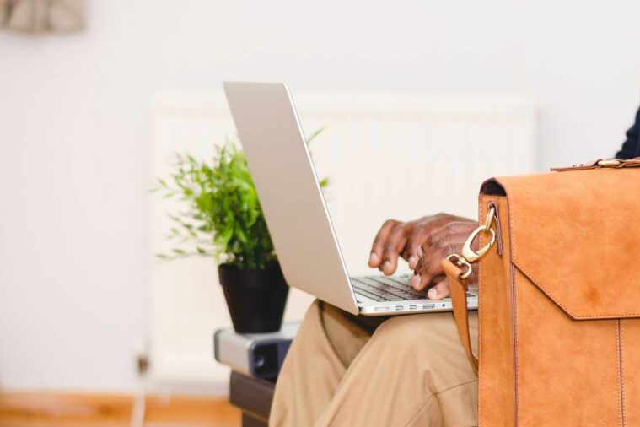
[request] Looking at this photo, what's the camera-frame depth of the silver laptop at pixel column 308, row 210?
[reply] 4.5 ft
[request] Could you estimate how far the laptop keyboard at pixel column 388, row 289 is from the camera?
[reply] 4.8 ft
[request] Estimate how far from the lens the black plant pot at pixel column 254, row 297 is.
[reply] 6.0 ft
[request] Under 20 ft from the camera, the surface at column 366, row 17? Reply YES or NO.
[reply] YES
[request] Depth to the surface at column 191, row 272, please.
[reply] 7.5 ft
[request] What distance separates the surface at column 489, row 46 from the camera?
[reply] 7.7 ft
